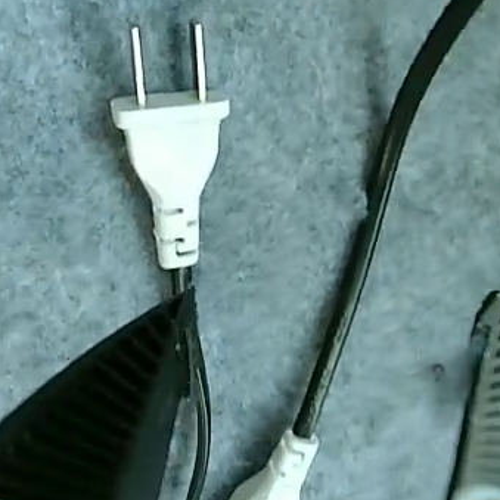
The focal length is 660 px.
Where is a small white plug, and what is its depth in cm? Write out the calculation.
Pixel: (170, 129)
Edge pixels: (131, 156), (219, 128)
Apparent size = sqrt((219 - 131)^2 + (156 - 128)^2) = 92 px
Physical size ≈ 1.9 cm
Distance from the camera = focal length * physical size / apparent size = 660 * 1.9 / 92 = 13.6 cm
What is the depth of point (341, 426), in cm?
17.9
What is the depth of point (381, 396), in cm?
17.6
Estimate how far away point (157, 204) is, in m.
0.143
